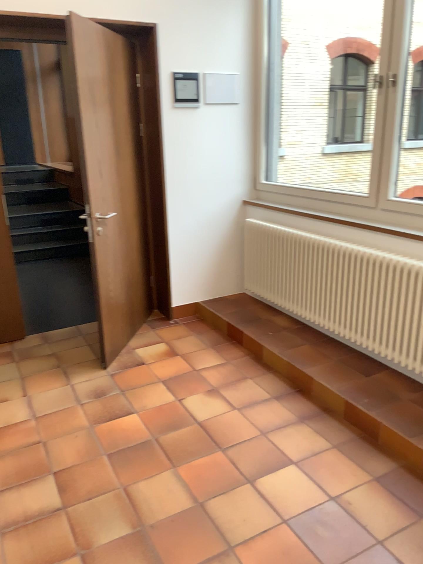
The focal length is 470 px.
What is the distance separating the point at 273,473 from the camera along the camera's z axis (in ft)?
6.93

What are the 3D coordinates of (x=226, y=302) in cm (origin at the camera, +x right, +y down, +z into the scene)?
(14, 22, 393)

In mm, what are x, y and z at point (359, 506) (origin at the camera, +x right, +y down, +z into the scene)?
(609, 947, 1912)

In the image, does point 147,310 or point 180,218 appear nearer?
point 180,218

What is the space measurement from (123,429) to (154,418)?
179 mm

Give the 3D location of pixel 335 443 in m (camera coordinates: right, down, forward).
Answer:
(0.62, 0.83, 2.32)

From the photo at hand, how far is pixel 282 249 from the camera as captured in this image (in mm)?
3375

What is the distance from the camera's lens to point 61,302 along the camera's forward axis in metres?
4.04

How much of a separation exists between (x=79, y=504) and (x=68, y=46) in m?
2.53

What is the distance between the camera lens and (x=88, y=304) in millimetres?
4062

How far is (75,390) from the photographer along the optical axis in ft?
9.28

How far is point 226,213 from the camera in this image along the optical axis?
3900mm

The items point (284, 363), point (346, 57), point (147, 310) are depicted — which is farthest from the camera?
point (346, 57)

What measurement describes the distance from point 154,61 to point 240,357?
2.19 meters

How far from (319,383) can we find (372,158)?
1358 mm

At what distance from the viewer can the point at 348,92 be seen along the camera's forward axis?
4.32 metres

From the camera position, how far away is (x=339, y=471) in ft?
6.95

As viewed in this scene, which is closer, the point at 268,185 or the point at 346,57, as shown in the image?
the point at 268,185

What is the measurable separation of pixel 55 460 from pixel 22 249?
1.95 metres

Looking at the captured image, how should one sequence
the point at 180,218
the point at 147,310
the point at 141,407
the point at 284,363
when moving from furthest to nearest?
the point at 147,310 > the point at 180,218 > the point at 284,363 > the point at 141,407

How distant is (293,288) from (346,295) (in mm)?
525

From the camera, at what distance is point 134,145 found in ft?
12.1

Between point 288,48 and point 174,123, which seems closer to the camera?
point 174,123
